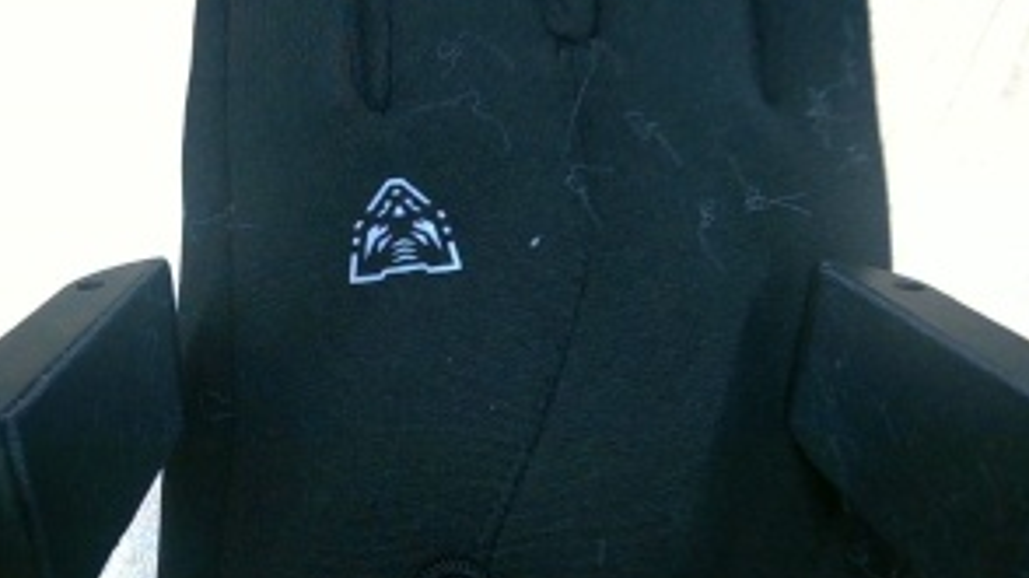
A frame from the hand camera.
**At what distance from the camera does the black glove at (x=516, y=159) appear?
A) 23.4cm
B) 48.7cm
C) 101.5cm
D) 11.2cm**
D

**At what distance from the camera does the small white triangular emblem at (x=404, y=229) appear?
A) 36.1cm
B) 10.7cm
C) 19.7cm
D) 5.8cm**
B

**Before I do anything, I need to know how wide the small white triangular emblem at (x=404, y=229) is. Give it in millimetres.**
13mm.

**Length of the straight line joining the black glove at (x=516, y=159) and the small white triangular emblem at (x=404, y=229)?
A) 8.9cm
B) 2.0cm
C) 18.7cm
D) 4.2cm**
B

